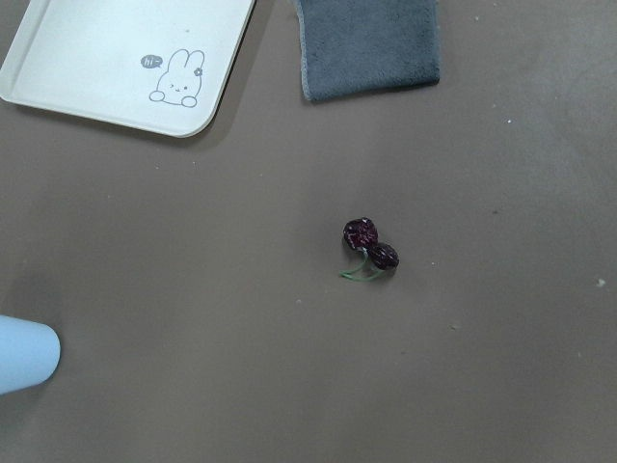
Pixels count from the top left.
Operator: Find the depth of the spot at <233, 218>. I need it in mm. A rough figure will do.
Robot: 412
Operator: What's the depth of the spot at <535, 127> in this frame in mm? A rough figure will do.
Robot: 353
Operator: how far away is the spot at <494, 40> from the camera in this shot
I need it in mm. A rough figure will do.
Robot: 379
